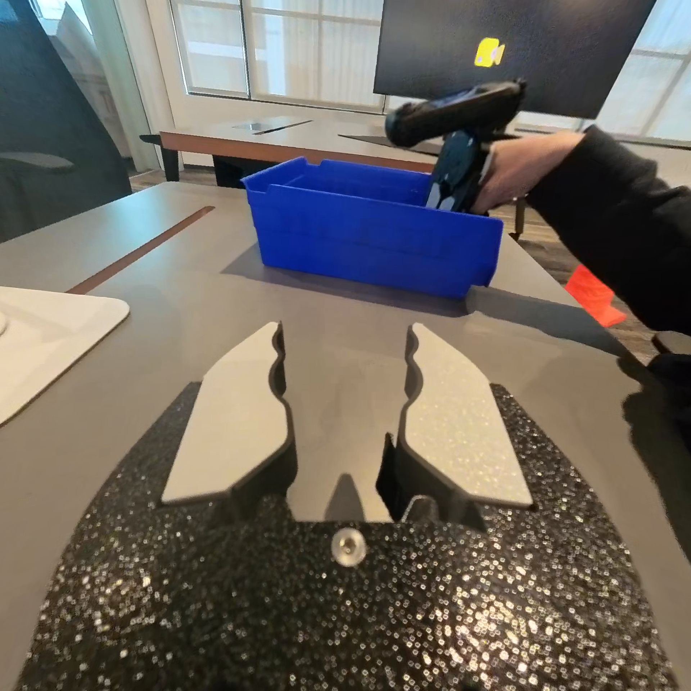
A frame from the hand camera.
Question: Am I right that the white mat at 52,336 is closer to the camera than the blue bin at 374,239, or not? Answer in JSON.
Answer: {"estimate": true}

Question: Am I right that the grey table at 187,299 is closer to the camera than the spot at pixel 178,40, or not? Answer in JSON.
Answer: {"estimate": true}

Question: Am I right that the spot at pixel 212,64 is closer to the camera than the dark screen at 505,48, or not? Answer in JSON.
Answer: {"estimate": false}

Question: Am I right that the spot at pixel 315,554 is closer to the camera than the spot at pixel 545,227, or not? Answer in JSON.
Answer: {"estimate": true}

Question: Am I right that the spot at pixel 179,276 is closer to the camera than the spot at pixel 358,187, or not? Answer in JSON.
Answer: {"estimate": true}

